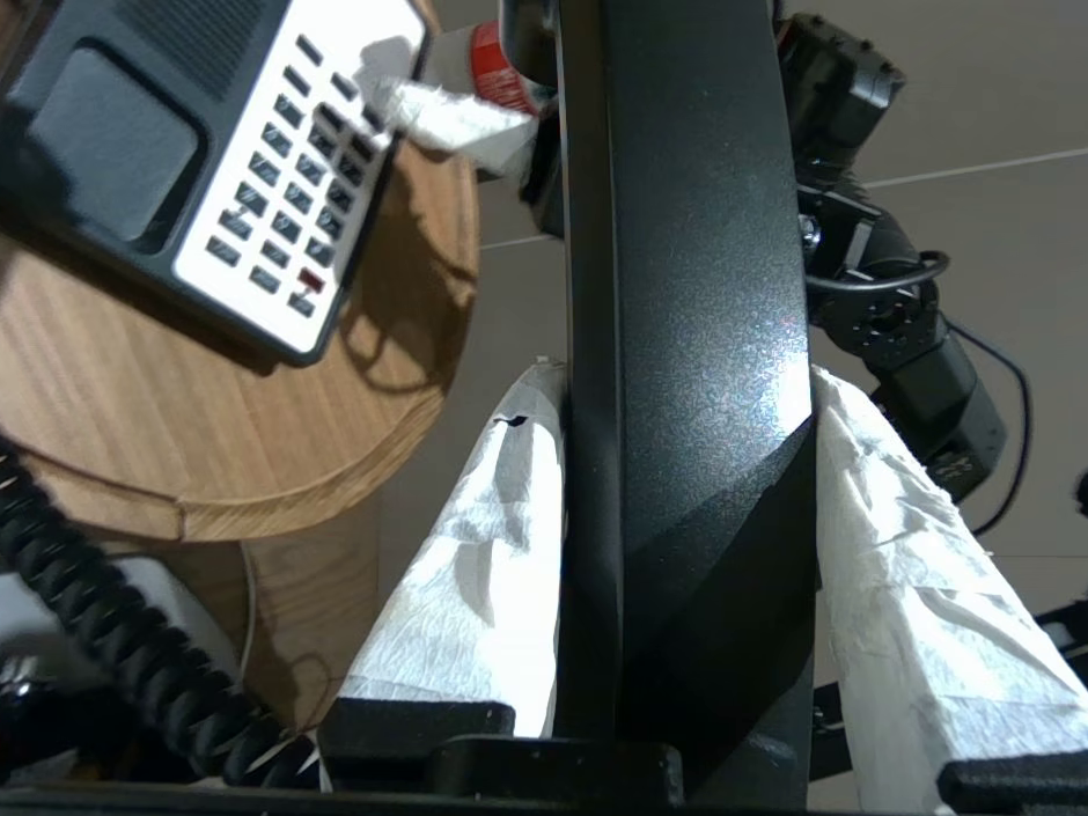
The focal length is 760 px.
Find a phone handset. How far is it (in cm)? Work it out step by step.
Pixel: (682, 383)
Edge pixels: (571, 402), (810, 404)
Apparent size = √((810 - 571)² + (404 - 402)²) = 239 px
Physical size ≈ 3.2 cm
Depth = focal length × physical size / apparent size = 760 × 3.2 / 239 = 10.2 cm
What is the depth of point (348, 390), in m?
0.427
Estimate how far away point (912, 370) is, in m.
0.428
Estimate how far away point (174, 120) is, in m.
0.292
